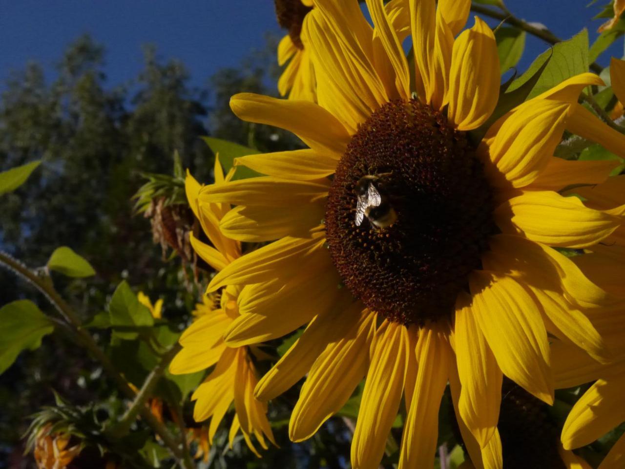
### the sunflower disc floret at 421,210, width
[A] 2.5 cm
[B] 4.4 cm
[B]

